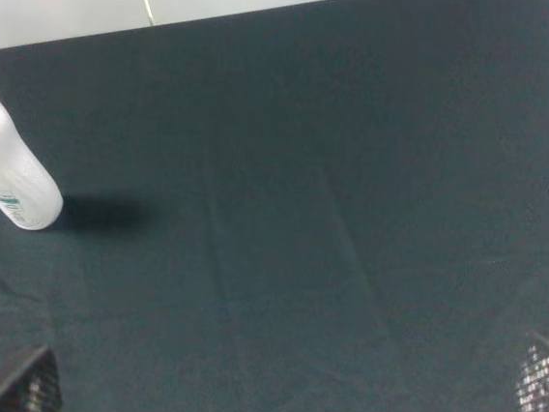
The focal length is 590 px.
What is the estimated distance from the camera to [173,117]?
1.826 feet

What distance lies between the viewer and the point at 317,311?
42.0 centimetres

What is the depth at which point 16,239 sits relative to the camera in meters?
0.47

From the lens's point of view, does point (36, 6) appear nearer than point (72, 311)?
No

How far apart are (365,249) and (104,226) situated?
8.25 inches

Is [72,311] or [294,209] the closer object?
[72,311]

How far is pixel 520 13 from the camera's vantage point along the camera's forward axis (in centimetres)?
62.7

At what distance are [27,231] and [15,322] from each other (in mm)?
83

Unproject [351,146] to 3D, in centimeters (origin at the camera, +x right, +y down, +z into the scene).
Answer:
(6.8, -5.2, 52.2)

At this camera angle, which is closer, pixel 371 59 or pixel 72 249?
pixel 72 249

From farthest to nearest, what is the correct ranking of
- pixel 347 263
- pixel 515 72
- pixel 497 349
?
1. pixel 515 72
2. pixel 347 263
3. pixel 497 349

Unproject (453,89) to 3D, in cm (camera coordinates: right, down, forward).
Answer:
(16.8, -10.9, 56.0)

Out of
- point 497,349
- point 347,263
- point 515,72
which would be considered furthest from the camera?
point 515,72

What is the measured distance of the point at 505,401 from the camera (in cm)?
37.6

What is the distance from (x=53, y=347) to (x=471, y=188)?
34.3 centimetres

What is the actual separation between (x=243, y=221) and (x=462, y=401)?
0.21m

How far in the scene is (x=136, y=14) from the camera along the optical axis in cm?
64.2

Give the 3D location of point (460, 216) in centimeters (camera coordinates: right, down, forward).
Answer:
(14.7, 0.8, 46.9)

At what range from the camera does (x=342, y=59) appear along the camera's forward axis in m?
0.60

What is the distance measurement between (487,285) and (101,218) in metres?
0.30

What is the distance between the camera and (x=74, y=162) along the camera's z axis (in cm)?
52.3

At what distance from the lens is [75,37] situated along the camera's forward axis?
647 mm

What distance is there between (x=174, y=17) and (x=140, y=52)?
0.204 feet
